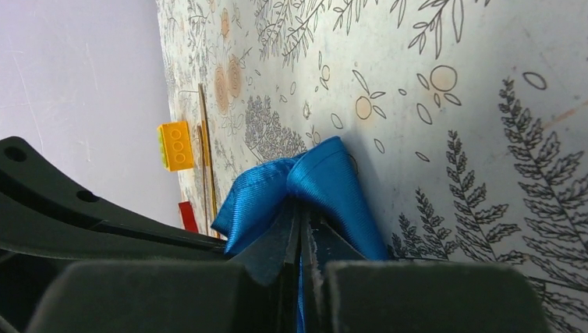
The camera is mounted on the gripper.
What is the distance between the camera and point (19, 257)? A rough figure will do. I'd say 12 centimetres.
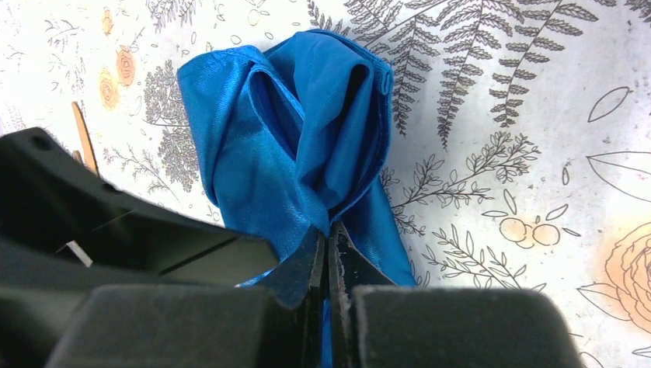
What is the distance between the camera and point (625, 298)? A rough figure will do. I'd say 11 centimetres.
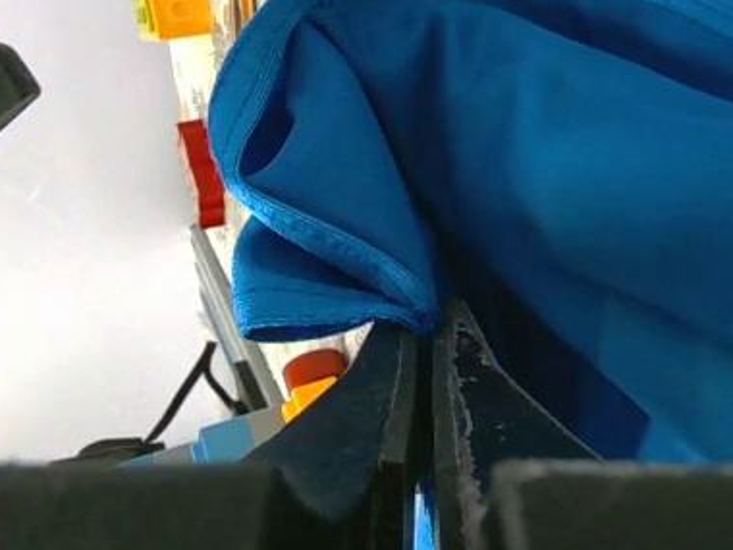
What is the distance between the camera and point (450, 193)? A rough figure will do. I'd say 15 centimetres.
